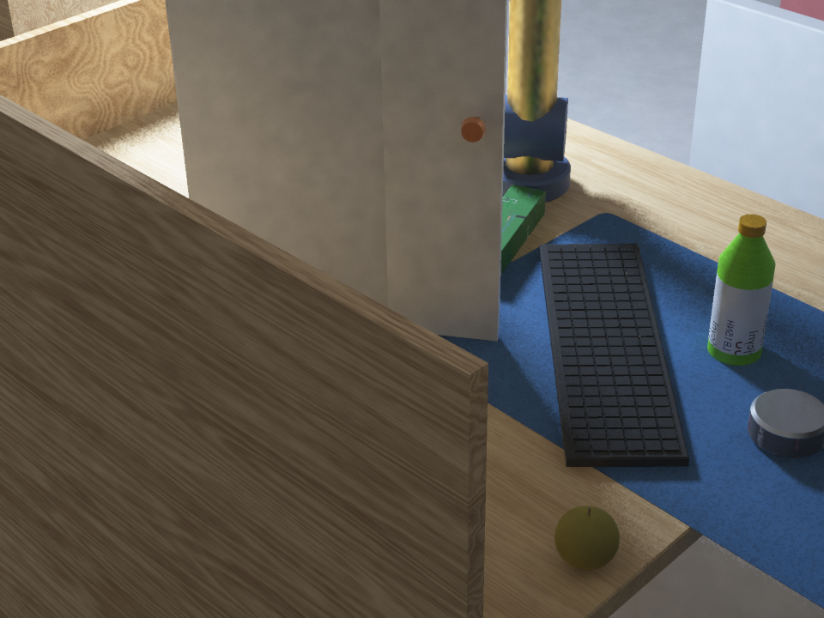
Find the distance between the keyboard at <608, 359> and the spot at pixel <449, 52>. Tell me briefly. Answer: roughly 1.3ft
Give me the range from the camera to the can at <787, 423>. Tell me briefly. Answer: Close to 4.9ft.
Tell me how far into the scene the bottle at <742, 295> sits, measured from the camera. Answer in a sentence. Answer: It's 5.2ft away.
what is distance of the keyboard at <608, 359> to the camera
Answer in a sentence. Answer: The depth is 5.3ft.
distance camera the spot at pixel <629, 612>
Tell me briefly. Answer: Maybe 7.2ft.
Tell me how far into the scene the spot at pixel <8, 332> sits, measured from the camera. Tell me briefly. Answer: 5.1ft.
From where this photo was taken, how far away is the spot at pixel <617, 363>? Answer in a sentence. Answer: Its depth is about 5.3ft.
